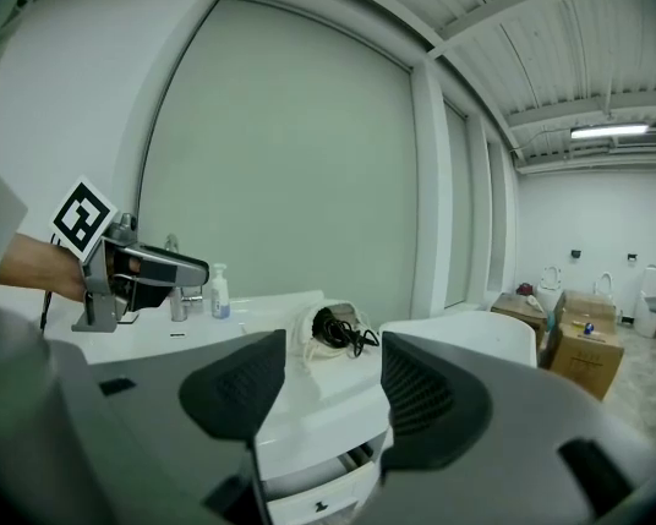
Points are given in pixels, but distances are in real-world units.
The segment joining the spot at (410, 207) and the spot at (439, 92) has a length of 1117 mm.
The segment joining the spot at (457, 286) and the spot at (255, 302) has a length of 1926 mm.
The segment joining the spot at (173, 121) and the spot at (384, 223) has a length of 1218 mm.
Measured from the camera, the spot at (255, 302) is 653 mm away.
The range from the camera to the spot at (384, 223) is 1092 mm.
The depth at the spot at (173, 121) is 505 mm.
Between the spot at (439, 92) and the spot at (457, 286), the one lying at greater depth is the spot at (457, 286).
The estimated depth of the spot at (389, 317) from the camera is 1241 mm.
